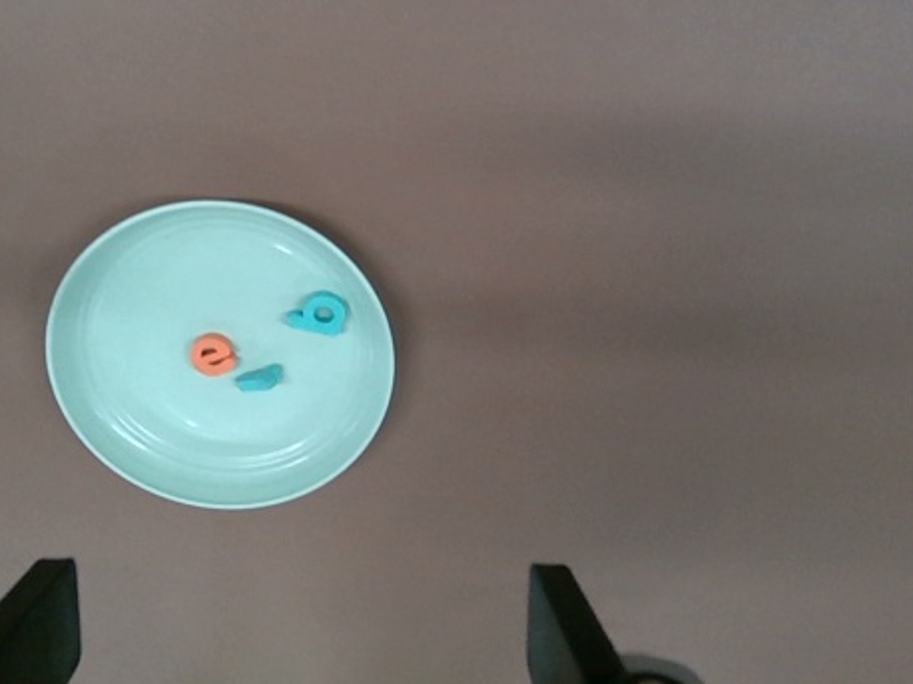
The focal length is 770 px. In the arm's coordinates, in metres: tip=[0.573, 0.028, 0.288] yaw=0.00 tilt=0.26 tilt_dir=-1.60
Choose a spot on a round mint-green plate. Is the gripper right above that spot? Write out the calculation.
Round mint-green plate: pixel (182, 272)
Where the gripper would land: (339, 216)
Offset right in the picture: about -0.091 m
Offset up in the picture: about -0.031 m
Picture right, in the arm's axes = (cos(yaw), sin(yaw)) = (cos(0.00), sin(0.00)) = (1.000, 0.000)
Picture up, in the arm's axes = (-sin(yaw), cos(yaw)) = (0.000, 1.000)
Move = offset right * picture right + offset up * picture up = -0.091 * (1.000, 0.000) + (-0.031) * (0.000, 1.000) = (-0.091, -0.031) m
New position = tip + move = (0.573, 0.028) + (-0.091, -0.031) = (0.482, -0.003) m
Length of the move = sqrt((-0.091)^2 + (-0.031)^2) = 0.096 m
Lined up (within 0.02 m)? 0.096 >= 0.02, so no
